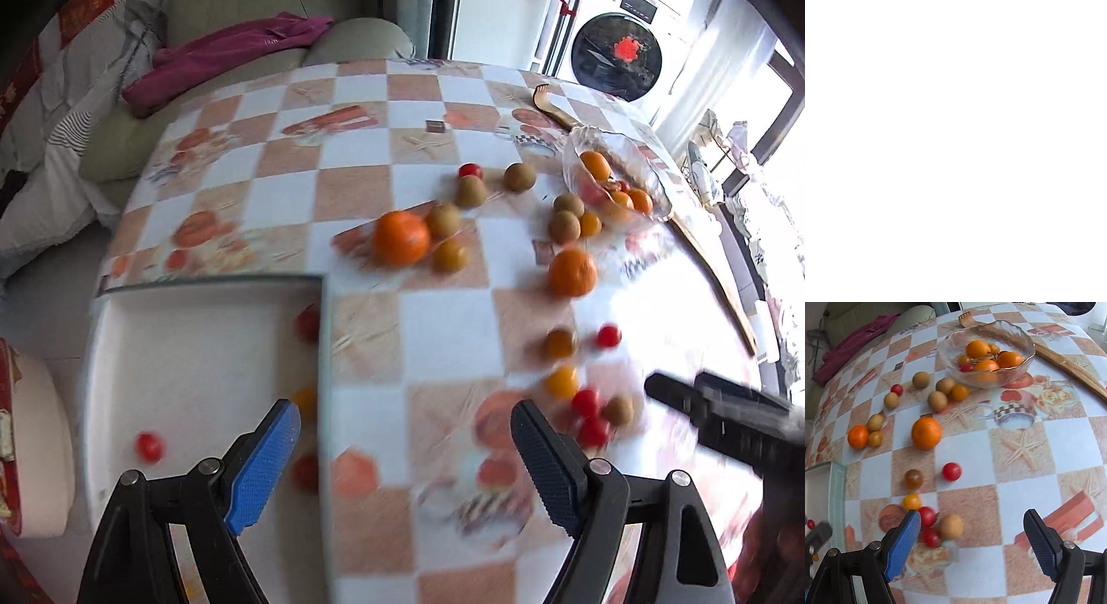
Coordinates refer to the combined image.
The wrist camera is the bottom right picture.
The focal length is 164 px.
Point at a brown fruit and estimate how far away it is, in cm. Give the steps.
Location: (952, 527)
Edge pixels: (939, 527), (963, 527)
Span in pixels = 963 - 939 = 24 px
Physical span ≈ 2.2 cm
Distance = focal length · physical span / span in pixels = 164 · 2.2 / 24 = 15.0 cm
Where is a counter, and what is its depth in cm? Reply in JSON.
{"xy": [1029, 453], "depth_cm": 16.7}
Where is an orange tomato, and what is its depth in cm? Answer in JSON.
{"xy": [960, 392], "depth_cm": 18.6}
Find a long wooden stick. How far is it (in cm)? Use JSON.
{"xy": [1095, 389], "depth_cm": 15.4}
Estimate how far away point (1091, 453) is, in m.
0.151
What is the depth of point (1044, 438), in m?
0.167
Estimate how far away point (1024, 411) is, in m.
0.179
